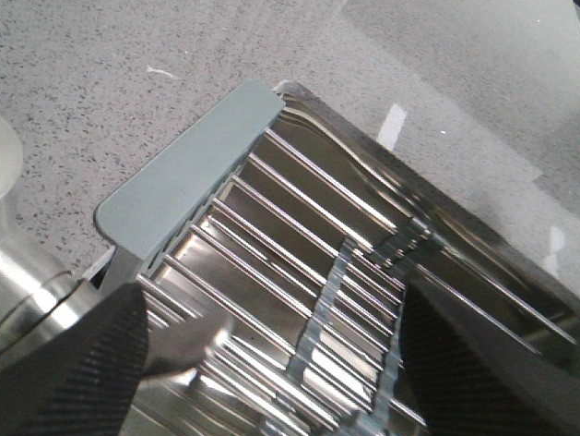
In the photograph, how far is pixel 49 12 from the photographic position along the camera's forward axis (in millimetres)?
297

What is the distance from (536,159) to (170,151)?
46.1cm

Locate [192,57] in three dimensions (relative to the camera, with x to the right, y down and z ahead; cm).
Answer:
(-7.5, -12.3, 34.4)

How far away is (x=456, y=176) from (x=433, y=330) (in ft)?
1.197

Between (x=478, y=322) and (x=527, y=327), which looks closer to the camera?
(x=478, y=322)

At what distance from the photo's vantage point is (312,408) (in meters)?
0.276

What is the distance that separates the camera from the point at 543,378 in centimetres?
7.6

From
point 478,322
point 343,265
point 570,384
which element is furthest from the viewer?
point 343,265

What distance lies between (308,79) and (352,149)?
0.075 meters

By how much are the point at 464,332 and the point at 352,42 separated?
458 millimetres

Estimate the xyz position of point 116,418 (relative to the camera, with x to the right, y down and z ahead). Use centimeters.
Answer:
(-3.6, 4.2, 9.6)

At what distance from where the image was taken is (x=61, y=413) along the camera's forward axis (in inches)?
2.83

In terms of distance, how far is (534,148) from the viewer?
1.866ft

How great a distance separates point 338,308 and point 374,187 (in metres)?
0.117

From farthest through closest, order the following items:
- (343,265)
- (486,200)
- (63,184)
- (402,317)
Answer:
(486,200), (343,265), (63,184), (402,317)

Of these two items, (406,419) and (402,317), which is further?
(406,419)

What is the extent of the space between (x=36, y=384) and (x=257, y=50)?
36.7 cm

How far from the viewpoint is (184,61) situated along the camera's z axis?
33.9 cm

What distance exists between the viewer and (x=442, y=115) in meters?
0.499

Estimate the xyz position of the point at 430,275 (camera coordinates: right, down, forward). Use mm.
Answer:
(123, 51, 406)

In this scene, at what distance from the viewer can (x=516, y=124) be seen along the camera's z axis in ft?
1.929

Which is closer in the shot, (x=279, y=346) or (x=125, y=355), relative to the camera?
(x=125, y=355)

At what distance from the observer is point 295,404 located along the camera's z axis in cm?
27.9
